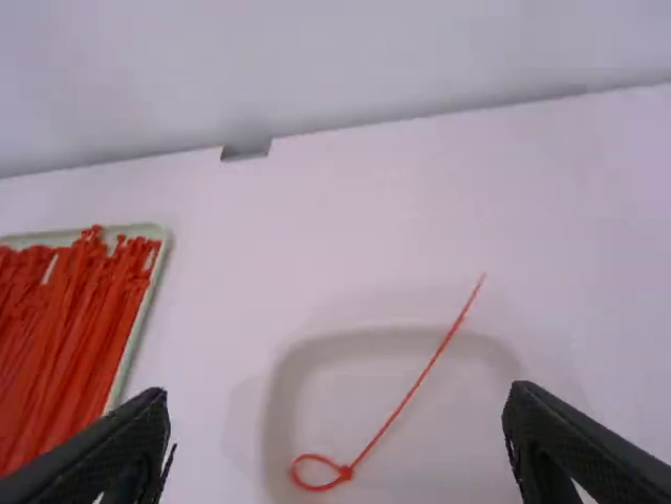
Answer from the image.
**Question:** i need the depth for the small grey bracket at (244, 149)
Reply in plain English.
**Answer:** Estimated at 0.543 meters.

**Question:** What distance separates the pale green tray at (154, 235) from the camera? Reply in plain English.
**Answer:** It's 0.464 meters away.

**Question:** Does the spot at (173, 286) or the spot at (460, 328) sit farther from the camera? Reply in plain English.
**Answer:** the spot at (173, 286)

**Question:** Depth of the white bowl at (314, 366) from the viewer? Reply in plain English.
**Answer:** It's about 0.335 meters away.

**Question:** Tell me: the spot at (73, 441) or the spot at (155, 260), which is nearer the camera? Reply in plain English.
**Answer:** The nearer one is the spot at (73, 441).

**Question:** Camera-wise, the spot at (322, 103) or the spot at (509, 240), which is closer? Reply in plain English.
**Answer:** the spot at (509, 240)

**Question:** What's the distance from my viewpoint to the spot at (543, 483)? Reply in plain English.
**Answer:** 0.080 meters from the camera.

